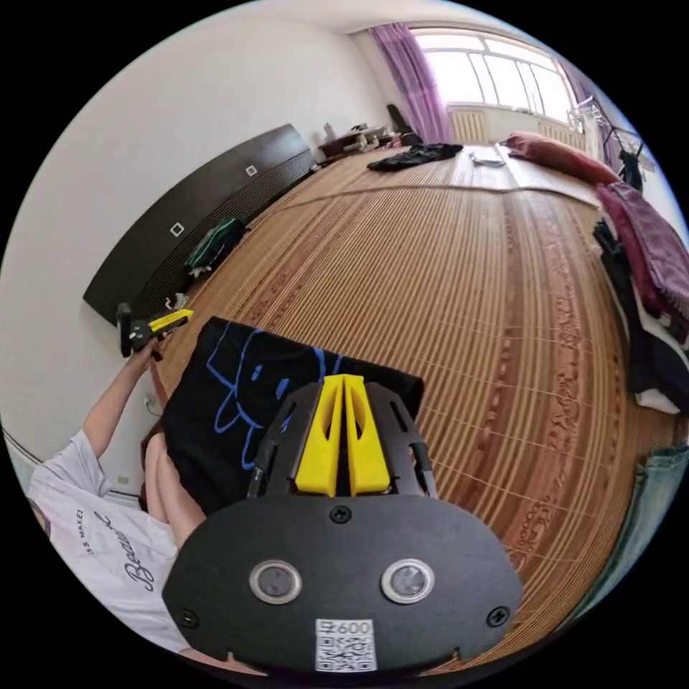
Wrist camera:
### What's the camera depth reading for the point at (400, 229)?
Options: 533mm | 270mm
533mm

### please estimate depth for the point at (467, 502)
Options: 440mm | 206mm
206mm

### In this picture, how far from the camera is the point at (495, 367)?
Options: 395mm | 562mm | 801mm | 277mm
277mm

### Next, the distance between the point at (495, 367) and the point at (467, 502).
Options: 213mm | 1096mm | 368mm | 635mm
213mm

### What distance separates the point at (372, 298) from the camera?
Options: 1239mm | 444mm | 742mm
444mm

### Is the point at (336, 171) in front of the point at (346, 185), as seen from the camera?
Options: Yes | No
No

### distance from camera to the point at (265, 386)?
Options: 202mm | 431mm
431mm

### How far are the point at (265, 386) and the point at (400, 229) from each other?
Options: 162mm | 378mm | 578mm | 247mm
578mm

